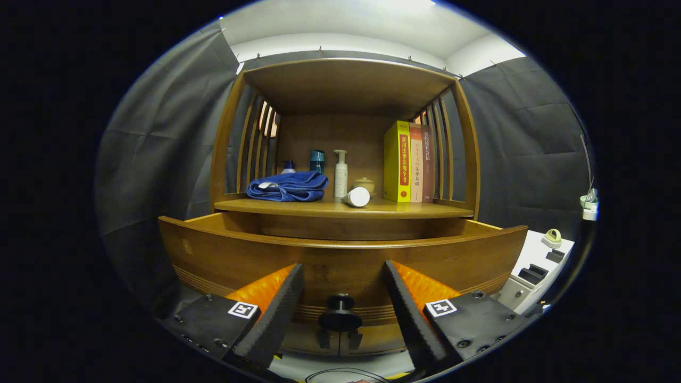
Along the viewing direction, how far away is the spot at pixel (319, 68) in millimetres? No need to be exact. Answer in a sentence.
The depth of the spot at pixel (319, 68) is 288 mm.
Please determine how far apart the spot at pixel (313, 276) and the spot at pixel (300, 141) are. [millimetres] No need to be exact. Answer in a sentence.
The straight-line distance between the spot at pixel (313, 276) and the spot at pixel (300, 141) is 618 mm.
Of the spot at pixel (300, 141) and the spot at pixel (308, 264), which sits deeper in the scene? Answer in a sentence.
Looking at the spot at pixel (300, 141) and the spot at pixel (308, 264), the one further back is the spot at pixel (300, 141).
How far into the scene is the spot at pixel (307, 167), counting from the camera in millimetres? No need to be exact. Answer in a sentence.
From the lens, the spot at pixel (307, 167) is about 654 mm away.
How far is it from the spot at pixel (319, 68) over to the spot at pixel (404, 125) in millimetres? No need to be exact. Answer in a sentence.
distance from the spot at pixel (319, 68) to the spot at pixel (404, 125) is roughly 300 mm
Of the spot at pixel (404, 125) and the spot at pixel (459, 299), which lies nearer to the camera? Answer in a sentence.
Between the spot at pixel (404, 125) and the spot at pixel (459, 299), the one closer to the camera is the spot at pixel (459, 299).
